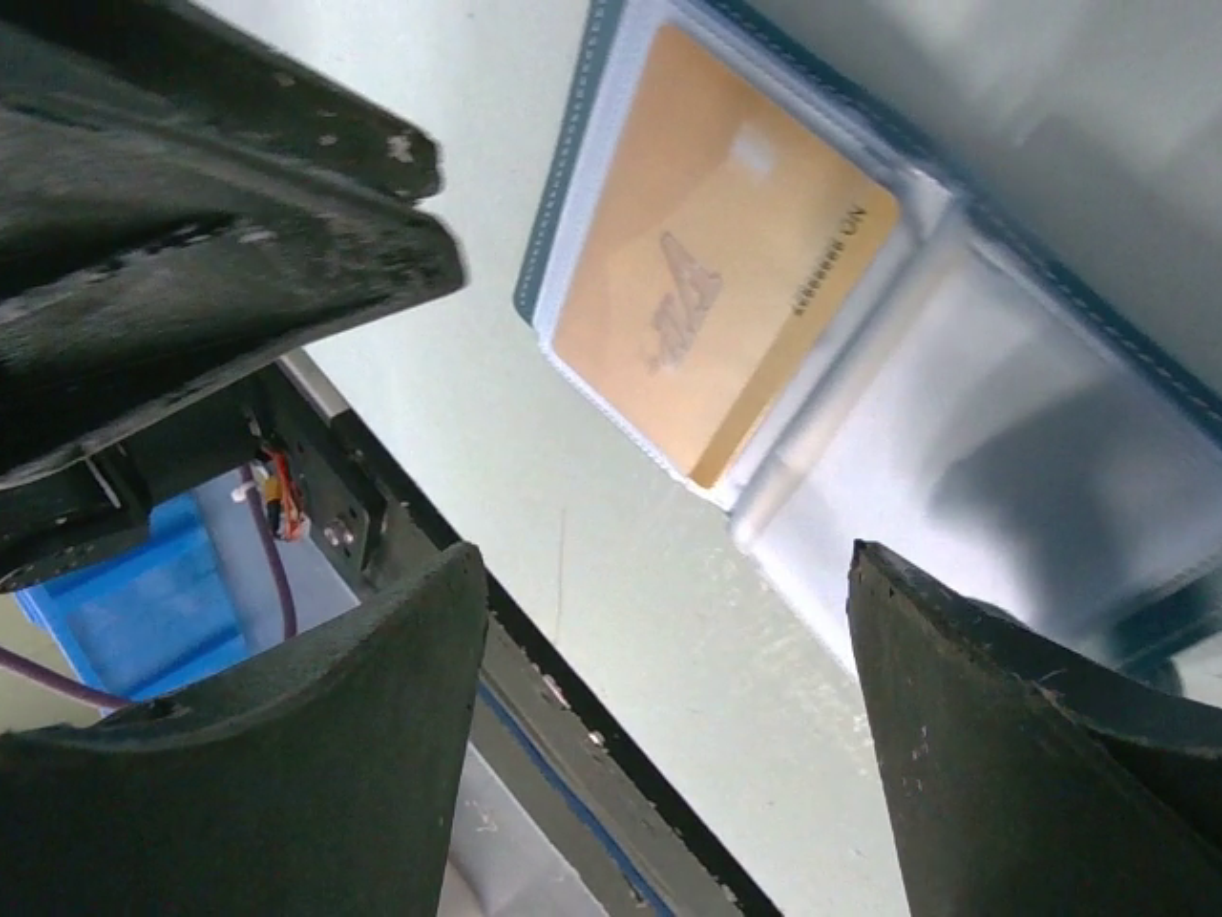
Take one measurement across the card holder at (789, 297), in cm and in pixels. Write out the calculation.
Real size ≈ 15.9 cm
Edge pixels: (564, 128), (1176, 649)
Size in the image = sqrt((1176 - 564)^2 + (649 - 128)^2) = 804 px
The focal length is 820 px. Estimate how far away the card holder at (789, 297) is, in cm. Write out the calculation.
Distance from the camera = focal length * real size / size in the image = 820 * 15.9 / 804 = 16.2 cm
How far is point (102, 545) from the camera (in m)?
0.329
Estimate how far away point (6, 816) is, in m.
0.046
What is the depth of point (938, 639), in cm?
9.9
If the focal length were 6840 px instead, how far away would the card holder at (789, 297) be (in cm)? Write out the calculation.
Distance from the camera = focal length * real size / size in the image = 6840 * 15.9 / 804 = 135.3 cm
